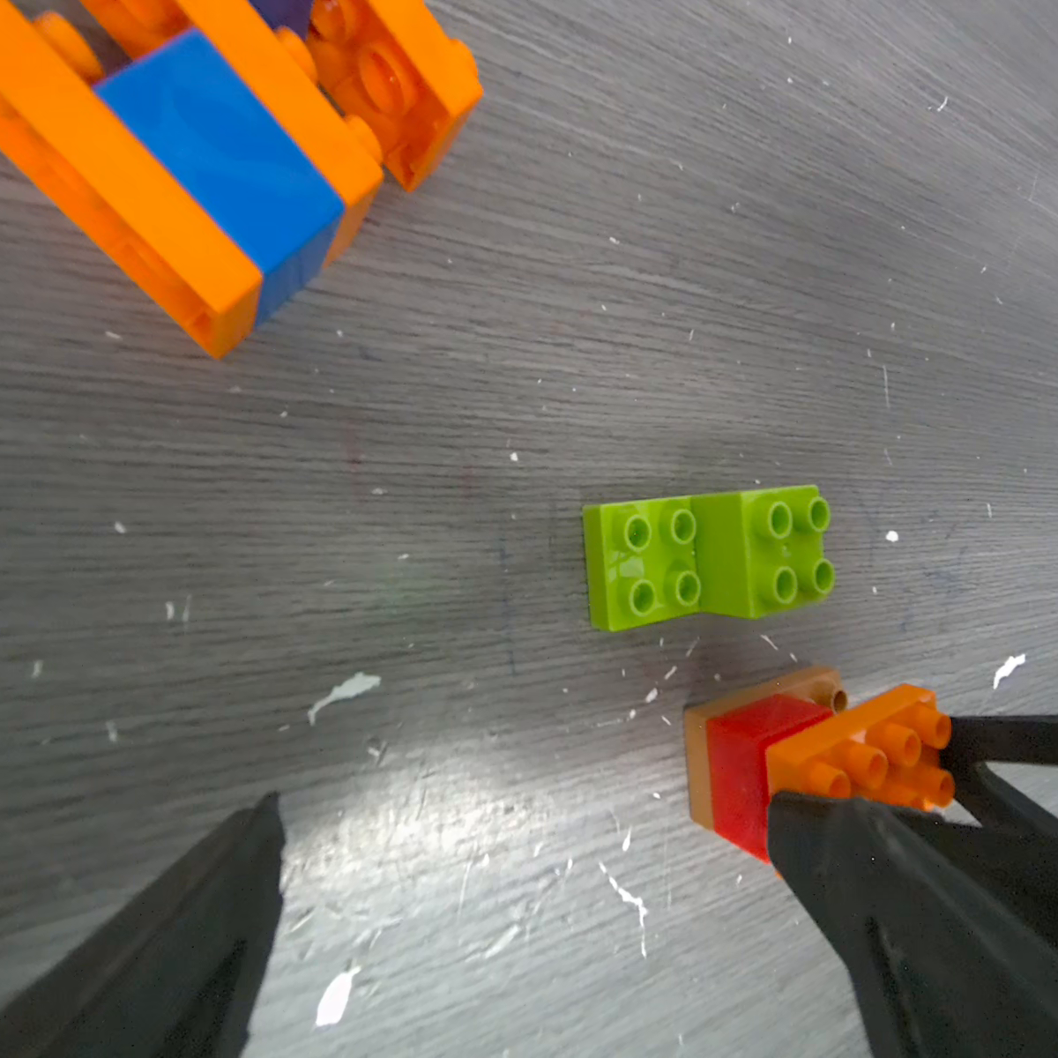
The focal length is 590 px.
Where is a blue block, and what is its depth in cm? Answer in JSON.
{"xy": [224, 154], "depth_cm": 9.4}
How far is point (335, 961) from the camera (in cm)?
12.8
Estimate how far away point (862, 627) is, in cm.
22.7
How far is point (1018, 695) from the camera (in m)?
0.289
